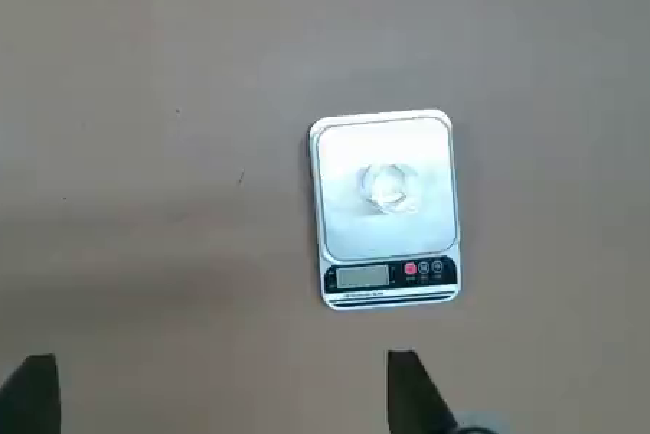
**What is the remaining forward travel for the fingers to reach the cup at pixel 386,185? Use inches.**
16.3 inches.

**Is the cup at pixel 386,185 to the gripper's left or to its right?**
Right.

